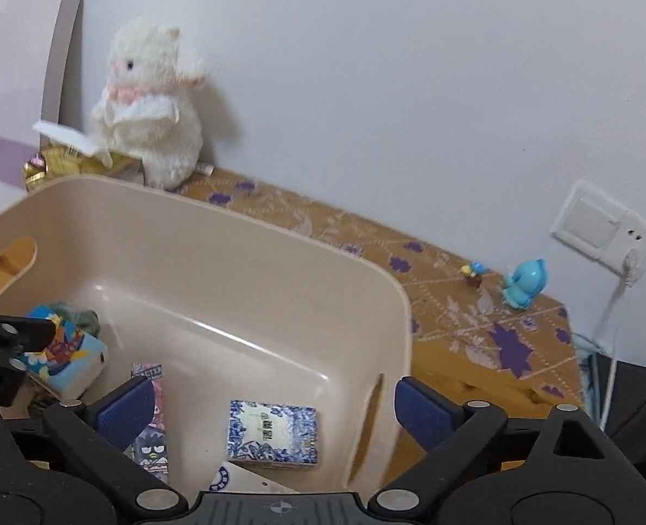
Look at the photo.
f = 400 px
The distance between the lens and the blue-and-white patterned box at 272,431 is 262 millimetres.
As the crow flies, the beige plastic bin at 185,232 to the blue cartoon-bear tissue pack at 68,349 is 128 millimetres.
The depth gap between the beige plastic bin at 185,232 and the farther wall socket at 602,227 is 160 millimetres.
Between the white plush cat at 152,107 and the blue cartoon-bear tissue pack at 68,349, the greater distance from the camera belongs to the white plush cat.
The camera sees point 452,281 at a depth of 504 millimetres.
